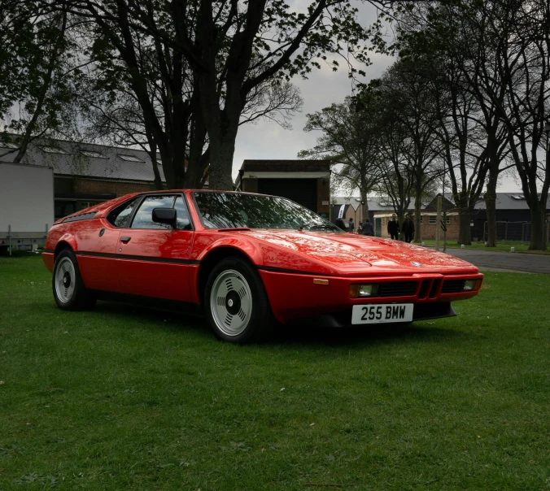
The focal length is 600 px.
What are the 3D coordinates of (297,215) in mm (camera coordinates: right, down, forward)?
(229, -312, 6133)

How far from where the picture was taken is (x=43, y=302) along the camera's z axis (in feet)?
25.1

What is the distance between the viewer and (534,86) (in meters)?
27.1

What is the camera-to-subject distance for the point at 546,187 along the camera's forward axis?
30156 mm

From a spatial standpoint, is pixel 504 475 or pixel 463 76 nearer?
pixel 504 475

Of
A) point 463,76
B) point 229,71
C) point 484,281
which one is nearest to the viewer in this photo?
point 484,281

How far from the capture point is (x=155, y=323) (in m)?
5.96

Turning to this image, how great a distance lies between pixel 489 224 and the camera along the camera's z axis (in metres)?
35.2

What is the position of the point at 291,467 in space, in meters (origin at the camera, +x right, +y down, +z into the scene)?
(0.07, 0.89, 2.41)

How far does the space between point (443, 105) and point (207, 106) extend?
20166mm

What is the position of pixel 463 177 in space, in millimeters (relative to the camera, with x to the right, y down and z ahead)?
(12248, -4418, 38969)

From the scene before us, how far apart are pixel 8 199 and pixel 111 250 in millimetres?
15397

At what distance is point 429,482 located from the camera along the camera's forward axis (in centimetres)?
226

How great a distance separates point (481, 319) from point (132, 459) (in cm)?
453

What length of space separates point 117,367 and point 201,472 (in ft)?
6.11

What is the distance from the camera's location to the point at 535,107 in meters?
26.4

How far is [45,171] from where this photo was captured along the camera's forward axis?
21.3 meters

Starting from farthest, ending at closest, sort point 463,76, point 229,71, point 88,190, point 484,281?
1. point 88,190
2. point 463,76
3. point 229,71
4. point 484,281

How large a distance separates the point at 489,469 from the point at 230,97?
12283mm

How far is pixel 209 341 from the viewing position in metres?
4.97

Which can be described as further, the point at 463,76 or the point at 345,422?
the point at 463,76

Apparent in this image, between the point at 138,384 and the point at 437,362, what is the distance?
6.53 ft

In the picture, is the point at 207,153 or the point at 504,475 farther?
the point at 207,153
